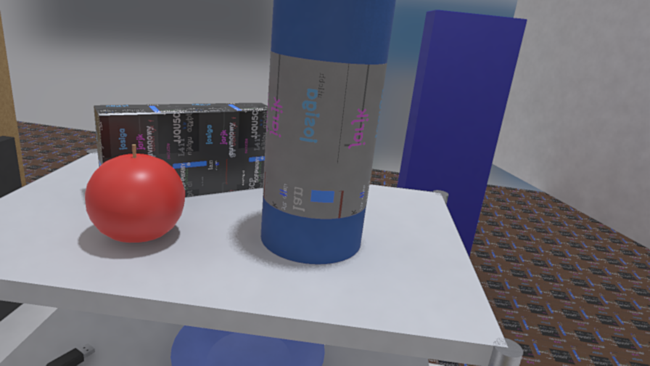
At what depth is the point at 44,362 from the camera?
0.436 metres

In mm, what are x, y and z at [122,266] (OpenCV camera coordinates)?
(-146, 61, 324)

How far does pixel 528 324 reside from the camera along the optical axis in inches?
95.98

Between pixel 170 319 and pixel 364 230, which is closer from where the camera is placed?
pixel 170 319

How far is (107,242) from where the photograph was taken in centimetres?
35.2

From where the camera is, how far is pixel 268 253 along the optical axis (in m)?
0.362

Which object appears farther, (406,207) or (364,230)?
(406,207)

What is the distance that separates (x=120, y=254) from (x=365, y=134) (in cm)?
20.6

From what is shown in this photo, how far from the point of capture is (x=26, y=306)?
768 mm

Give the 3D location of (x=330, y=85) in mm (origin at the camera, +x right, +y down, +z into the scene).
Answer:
(4, -66, 303)

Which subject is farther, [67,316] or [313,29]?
[67,316]

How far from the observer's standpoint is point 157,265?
0.330 metres

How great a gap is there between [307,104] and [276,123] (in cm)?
3.2

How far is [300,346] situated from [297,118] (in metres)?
0.273

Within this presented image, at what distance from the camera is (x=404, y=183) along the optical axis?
7.694ft

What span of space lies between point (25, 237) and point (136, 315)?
5.01 inches

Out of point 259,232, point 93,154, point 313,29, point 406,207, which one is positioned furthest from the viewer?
point 93,154

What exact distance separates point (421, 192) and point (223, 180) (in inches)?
8.95

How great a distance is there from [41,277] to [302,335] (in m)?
0.181

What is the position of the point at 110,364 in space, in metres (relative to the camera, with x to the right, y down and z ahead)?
(-0.212, 0.179, 0.442)

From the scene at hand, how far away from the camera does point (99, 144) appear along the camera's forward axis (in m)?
0.403

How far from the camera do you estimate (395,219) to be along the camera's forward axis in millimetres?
447

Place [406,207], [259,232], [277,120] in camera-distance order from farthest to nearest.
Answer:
[406,207] → [259,232] → [277,120]
